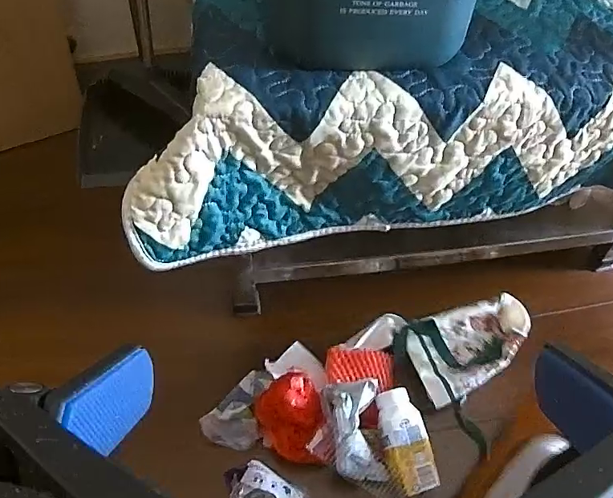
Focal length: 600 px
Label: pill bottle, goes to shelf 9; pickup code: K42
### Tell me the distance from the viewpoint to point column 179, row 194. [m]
0.537 metres.

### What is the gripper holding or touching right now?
The gripper isn't holding anything; its jaws are open.

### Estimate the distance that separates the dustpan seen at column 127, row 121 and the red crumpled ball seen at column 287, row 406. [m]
0.555 metres.

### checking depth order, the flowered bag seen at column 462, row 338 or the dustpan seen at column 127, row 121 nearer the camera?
The flowered bag.

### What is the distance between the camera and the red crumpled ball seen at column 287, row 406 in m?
0.659 metres.

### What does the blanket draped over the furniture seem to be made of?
Quilted fabric

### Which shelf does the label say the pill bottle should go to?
Shelf 9

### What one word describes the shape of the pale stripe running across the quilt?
Zigzag

